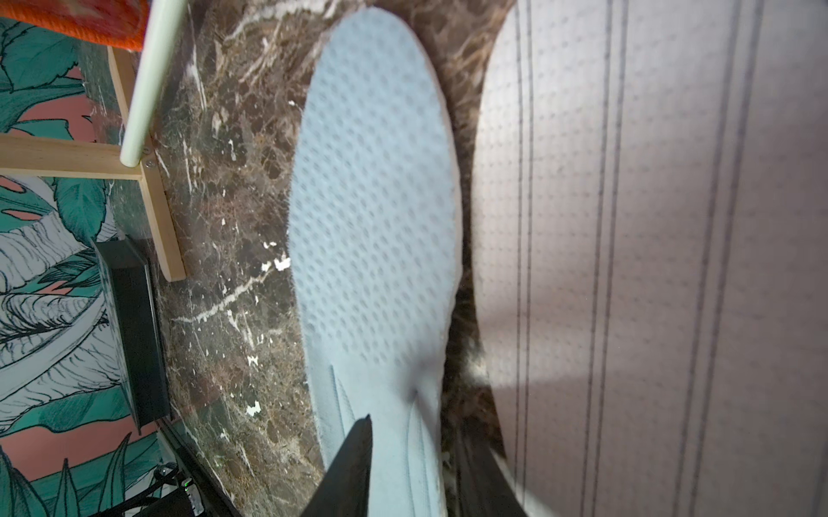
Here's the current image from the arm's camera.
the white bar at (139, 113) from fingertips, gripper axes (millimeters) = left by 204 / up by 86 / forward by 176
